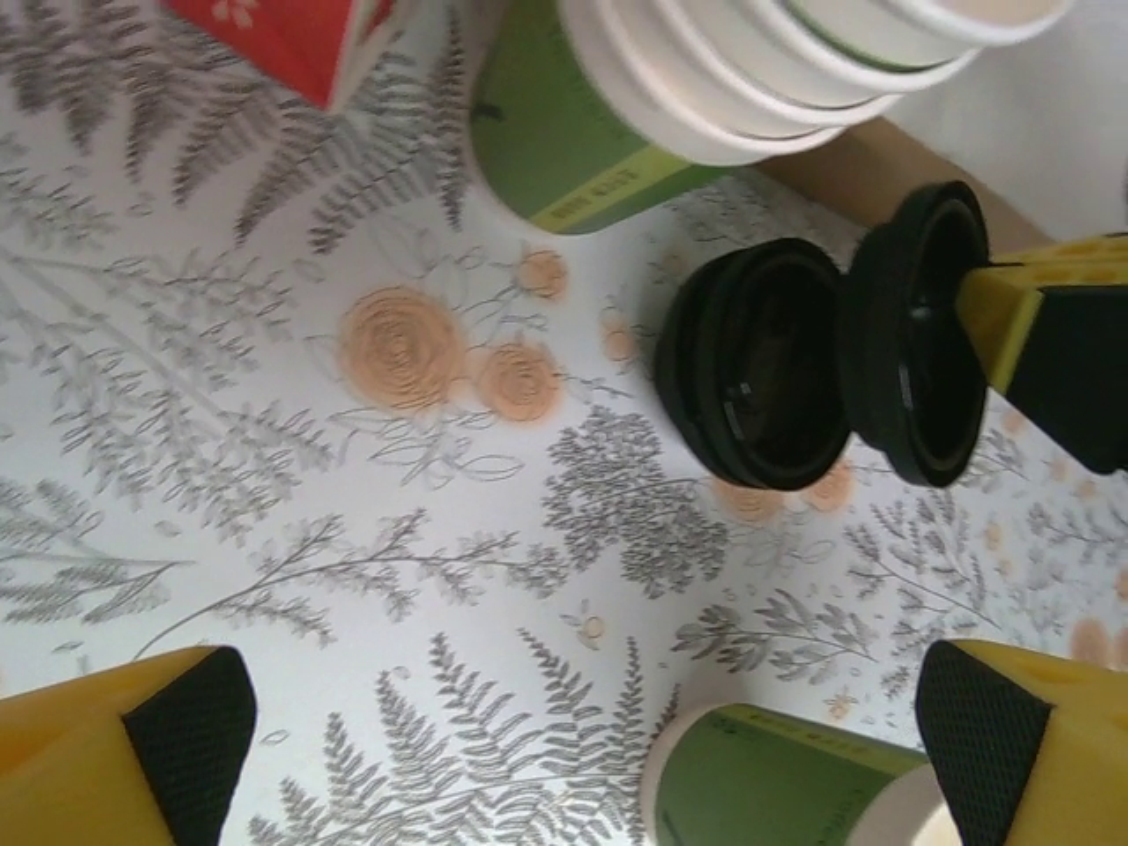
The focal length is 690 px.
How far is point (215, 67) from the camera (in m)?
0.20
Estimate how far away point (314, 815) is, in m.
0.20
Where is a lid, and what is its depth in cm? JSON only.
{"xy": [785, 353], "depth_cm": 26.6}
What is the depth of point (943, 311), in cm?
21.8
